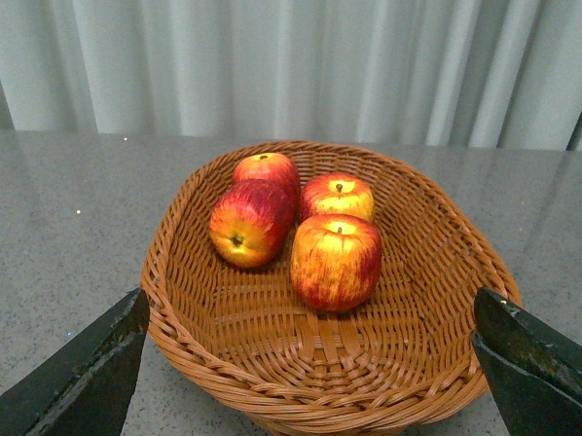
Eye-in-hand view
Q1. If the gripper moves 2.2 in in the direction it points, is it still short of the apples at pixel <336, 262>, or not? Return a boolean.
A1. true

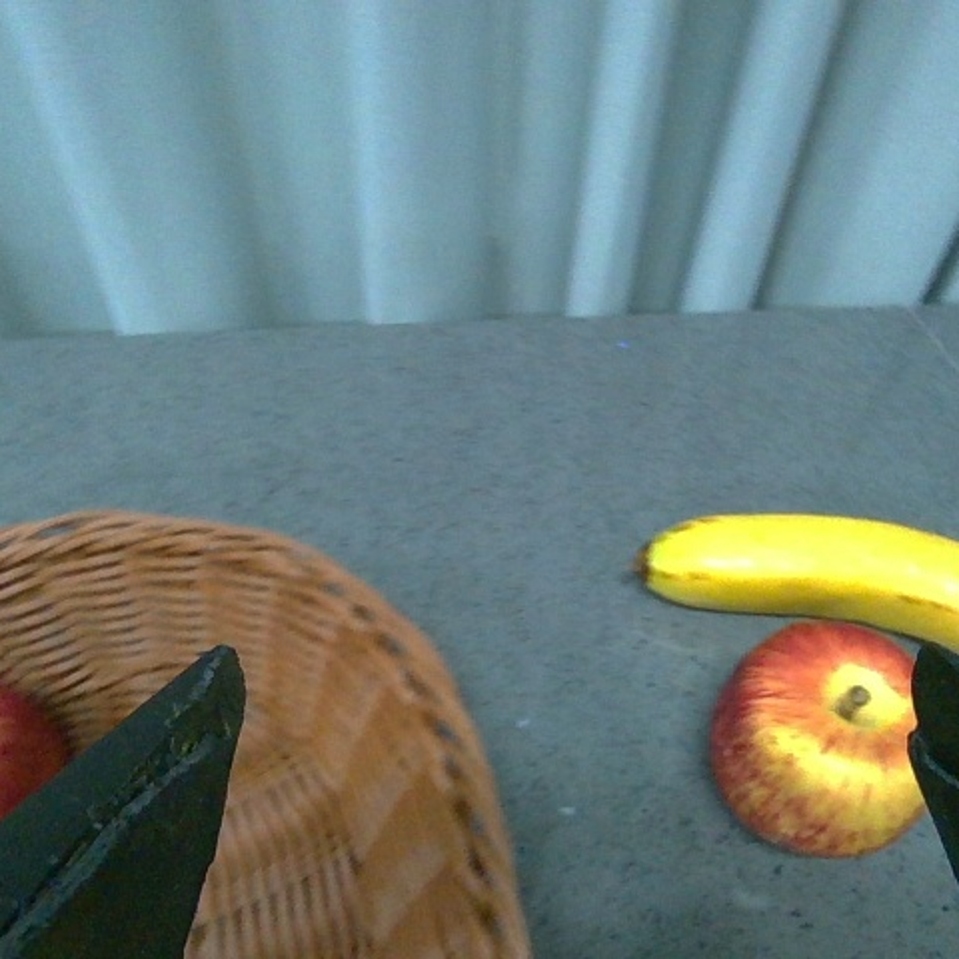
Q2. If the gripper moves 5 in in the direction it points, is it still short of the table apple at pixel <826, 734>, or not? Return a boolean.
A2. false

